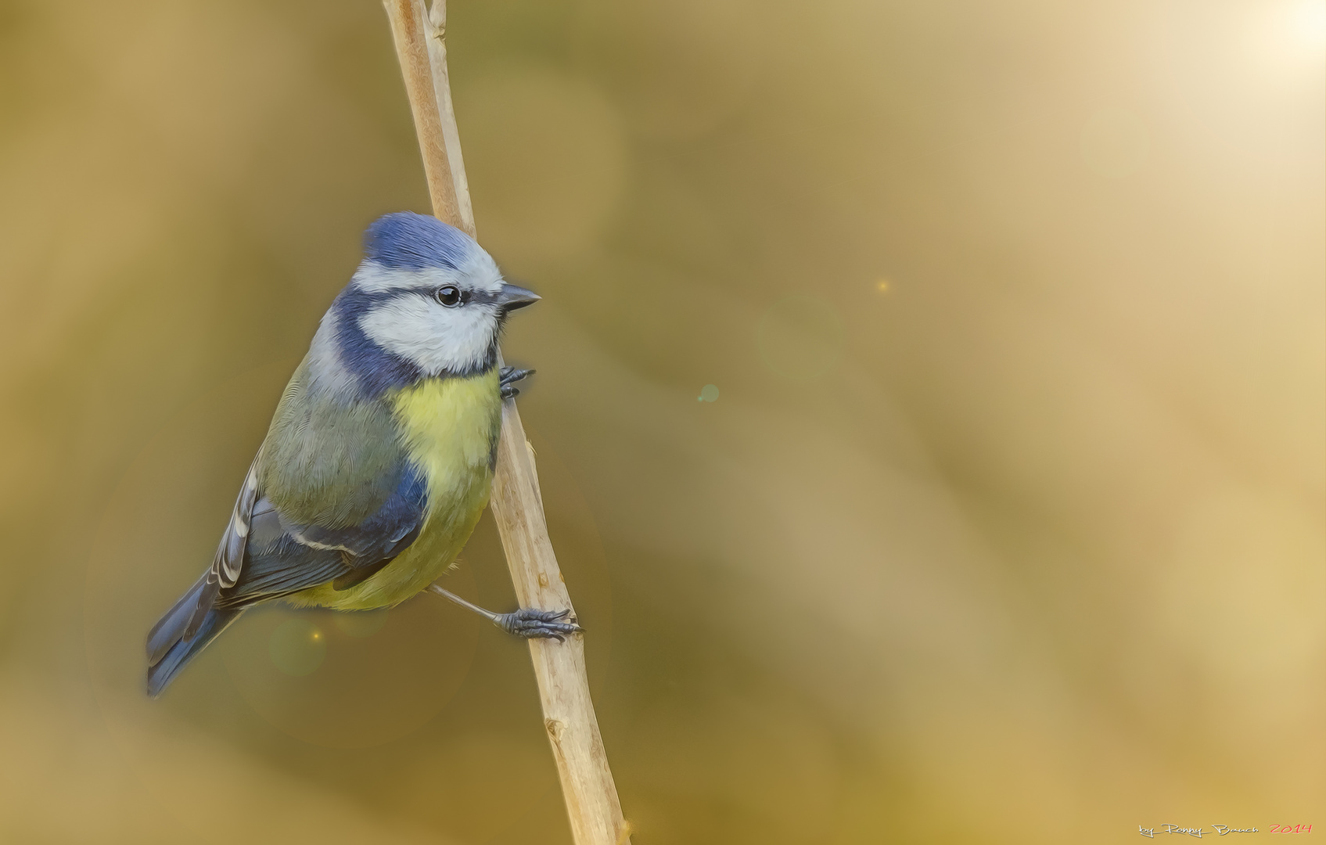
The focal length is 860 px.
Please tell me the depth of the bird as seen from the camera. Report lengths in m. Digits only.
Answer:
0.163
